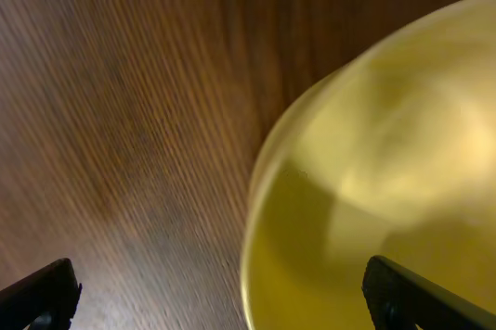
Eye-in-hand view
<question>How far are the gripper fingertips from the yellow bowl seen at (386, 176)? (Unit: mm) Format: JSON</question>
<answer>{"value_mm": 74}</answer>
